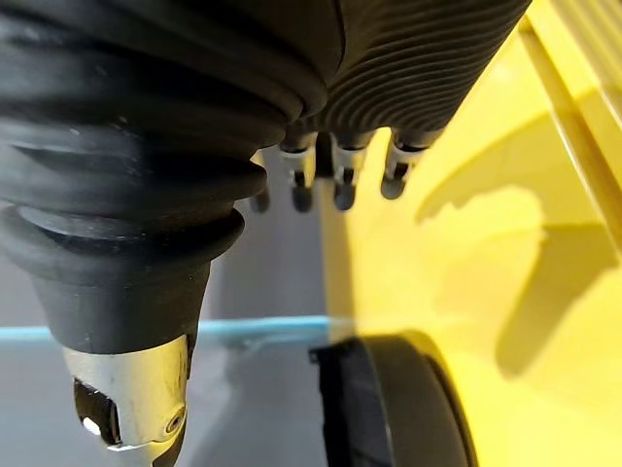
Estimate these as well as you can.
i need the depth for the point at (162, 322)
Use centimetres.

7.5 centimeters

quick check: the point at (581, 358) or the point at (513, 16) closer to cam?

The point at (513, 16)

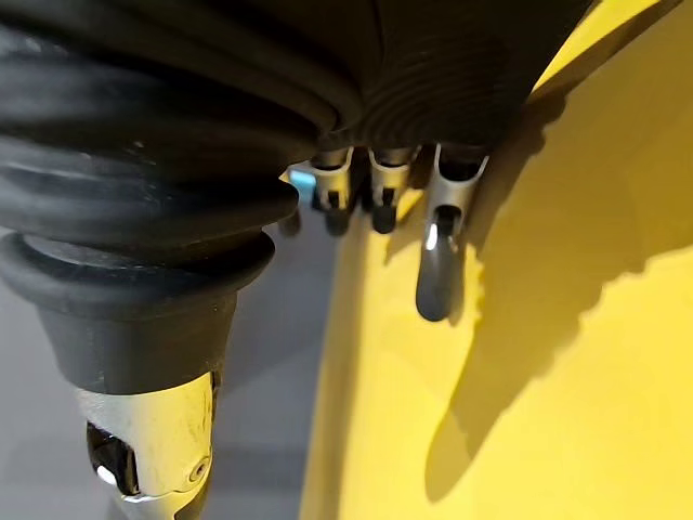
i need the depth for the point at (126, 342)
Use centimetres.

6.1 centimeters

quick check: the point at (638, 410) or the point at (566, 332) closer to cam?

The point at (638, 410)

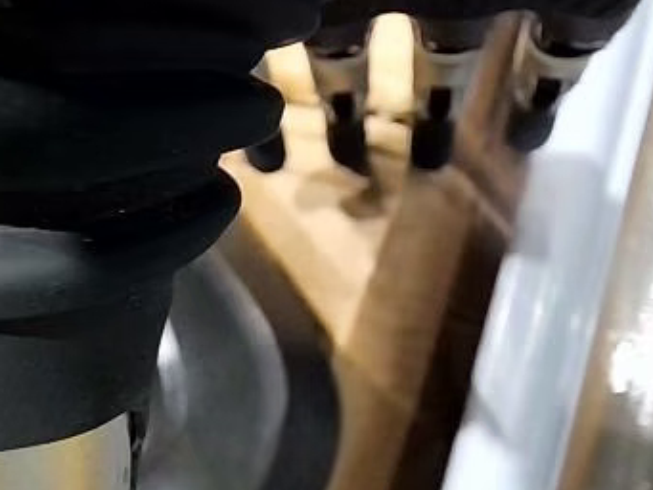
i need the depth for the point at (226, 18)
Use centimetres.

5.7 centimeters

quick check: the point at (337, 276) or the point at (104, 397) closer to cam?

The point at (104, 397)

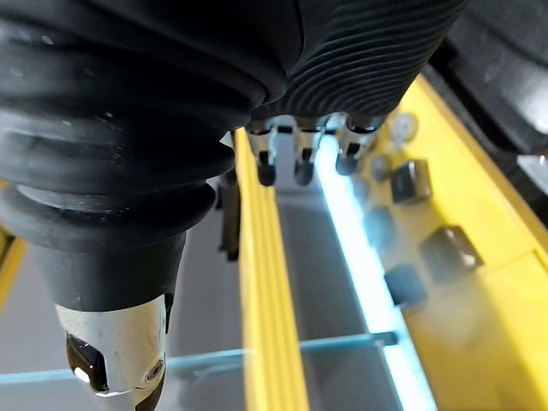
i need the depth for the point at (396, 20)
Use centimetres.

6.1 centimeters

